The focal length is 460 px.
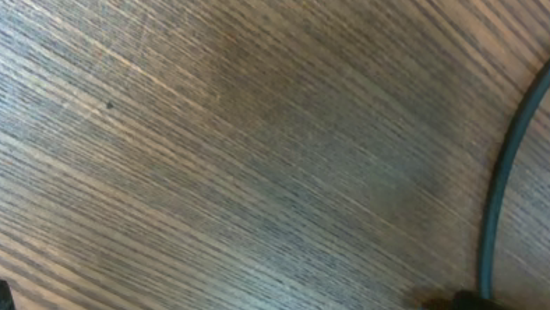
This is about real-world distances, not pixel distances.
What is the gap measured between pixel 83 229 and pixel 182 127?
0.04 m

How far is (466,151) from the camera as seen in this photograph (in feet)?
0.47

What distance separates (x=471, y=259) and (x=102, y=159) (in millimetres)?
126

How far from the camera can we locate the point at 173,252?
0.464 feet

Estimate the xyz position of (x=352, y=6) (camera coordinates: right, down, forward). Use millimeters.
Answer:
(20, -38, 118)

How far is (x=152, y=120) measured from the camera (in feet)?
0.40

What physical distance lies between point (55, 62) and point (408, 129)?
0.10 m

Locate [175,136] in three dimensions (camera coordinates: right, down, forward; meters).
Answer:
(-0.028, -0.005, 0.125)

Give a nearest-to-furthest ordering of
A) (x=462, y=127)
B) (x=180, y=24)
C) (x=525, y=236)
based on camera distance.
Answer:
(x=180, y=24) < (x=462, y=127) < (x=525, y=236)

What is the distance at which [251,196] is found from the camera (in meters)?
0.14

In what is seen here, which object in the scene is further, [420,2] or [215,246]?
[215,246]

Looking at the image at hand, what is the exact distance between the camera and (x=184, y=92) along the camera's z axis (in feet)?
0.39

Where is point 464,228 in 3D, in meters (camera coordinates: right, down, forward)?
(0.062, 0.024, 0.155)

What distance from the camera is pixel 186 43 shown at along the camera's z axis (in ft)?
0.38

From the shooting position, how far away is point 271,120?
0.13 metres

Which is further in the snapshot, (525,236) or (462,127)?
(525,236)

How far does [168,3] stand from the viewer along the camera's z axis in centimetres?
11.0

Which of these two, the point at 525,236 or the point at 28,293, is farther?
the point at 525,236

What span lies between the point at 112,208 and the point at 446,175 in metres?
0.10

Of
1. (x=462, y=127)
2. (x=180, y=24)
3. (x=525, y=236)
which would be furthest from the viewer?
(x=525, y=236)

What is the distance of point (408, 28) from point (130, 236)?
100mm

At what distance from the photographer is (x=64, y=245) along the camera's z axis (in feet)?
0.44
